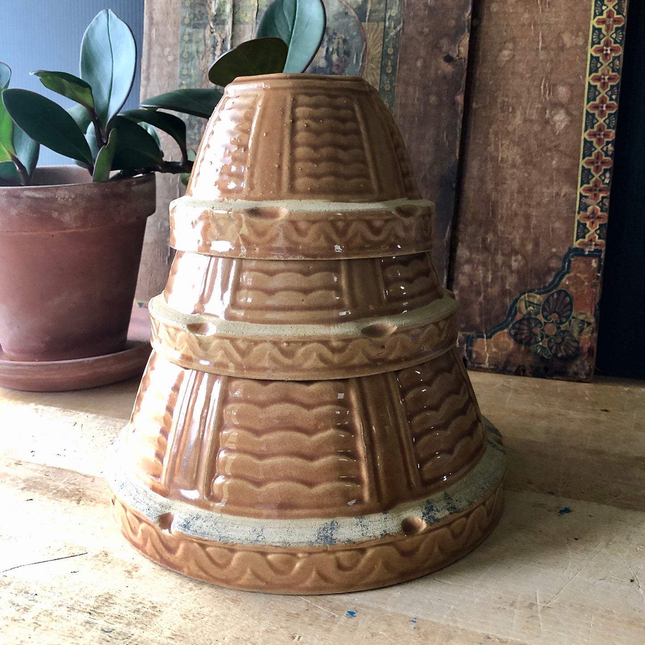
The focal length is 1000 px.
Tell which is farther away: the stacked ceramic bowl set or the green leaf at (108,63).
The green leaf.

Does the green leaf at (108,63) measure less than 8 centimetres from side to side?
Yes.

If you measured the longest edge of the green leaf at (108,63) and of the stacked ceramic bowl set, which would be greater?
The stacked ceramic bowl set.

